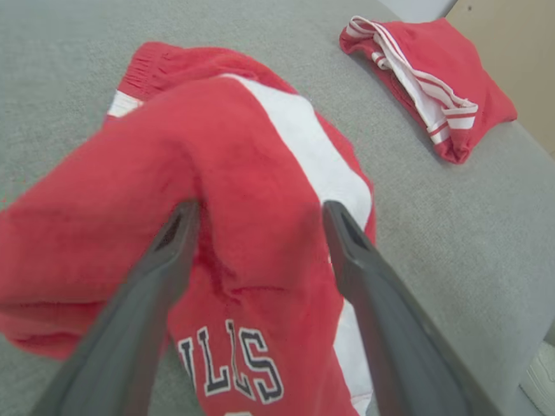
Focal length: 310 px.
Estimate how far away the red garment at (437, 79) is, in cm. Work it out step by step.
True size ≈ 14.5 cm
Edge pixels: (385, 22), (485, 132)
Apparent size = √((485 - 385)² + (132 - 22)²) = 149 px
Distance from the camera = focal length × true size / apparent size = 310 × 14.5 / 149 = 30.2 cm
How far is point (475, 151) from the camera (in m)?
0.329
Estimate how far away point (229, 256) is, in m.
0.112
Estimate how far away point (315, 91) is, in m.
0.277
